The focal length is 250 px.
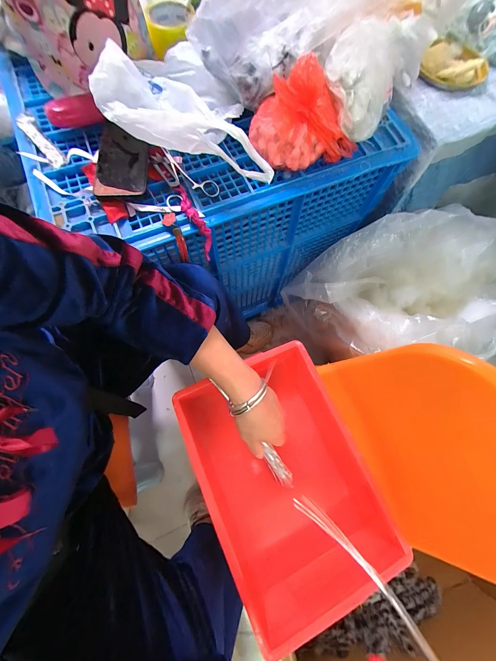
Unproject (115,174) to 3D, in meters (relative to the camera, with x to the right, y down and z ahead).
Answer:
(-0.278, -0.327, 0.521)

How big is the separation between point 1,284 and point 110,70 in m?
0.349

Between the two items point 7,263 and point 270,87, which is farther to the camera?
point 270,87

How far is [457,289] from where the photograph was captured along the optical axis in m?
0.624

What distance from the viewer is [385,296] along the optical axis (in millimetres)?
641

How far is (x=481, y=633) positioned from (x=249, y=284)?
37.62 inches

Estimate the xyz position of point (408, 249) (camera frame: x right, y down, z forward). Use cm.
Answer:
(34.1, -17.3, 53.1)

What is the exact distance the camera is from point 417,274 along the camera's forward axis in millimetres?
593

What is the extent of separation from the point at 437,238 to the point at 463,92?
0.274m

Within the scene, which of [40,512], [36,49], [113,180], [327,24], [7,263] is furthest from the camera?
[113,180]

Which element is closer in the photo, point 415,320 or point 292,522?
point 292,522

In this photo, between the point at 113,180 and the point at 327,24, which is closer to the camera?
the point at 327,24

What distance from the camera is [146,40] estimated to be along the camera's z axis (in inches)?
17.70

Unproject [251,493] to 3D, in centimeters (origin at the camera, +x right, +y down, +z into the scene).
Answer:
(0.6, 29.1, 44.7)

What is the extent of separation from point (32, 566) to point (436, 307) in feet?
2.914

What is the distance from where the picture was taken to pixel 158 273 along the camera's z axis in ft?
1.086

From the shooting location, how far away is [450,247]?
538 mm

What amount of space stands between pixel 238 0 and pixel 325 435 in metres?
0.669

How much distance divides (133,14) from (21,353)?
0.555m

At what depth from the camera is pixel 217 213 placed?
0.407 meters

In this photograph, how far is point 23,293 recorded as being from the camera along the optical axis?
0.211 metres

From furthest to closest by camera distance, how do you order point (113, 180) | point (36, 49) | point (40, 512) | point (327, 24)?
1. point (113, 180)
2. point (36, 49)
3. point (327, 24)
4. point (40, 512)

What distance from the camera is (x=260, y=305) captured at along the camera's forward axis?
33.91 inches
